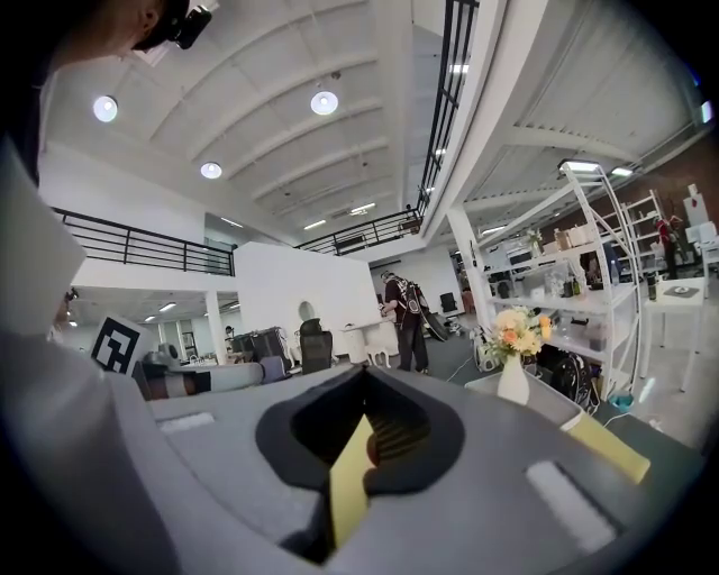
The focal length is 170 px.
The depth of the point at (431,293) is 5.53 metres.
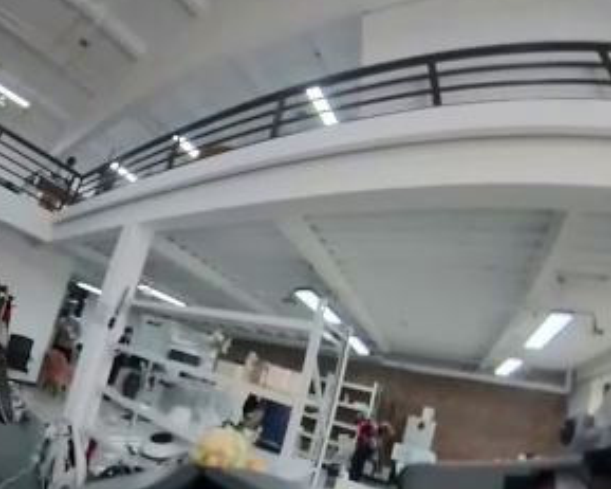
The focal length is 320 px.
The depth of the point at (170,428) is 1.79 metres.
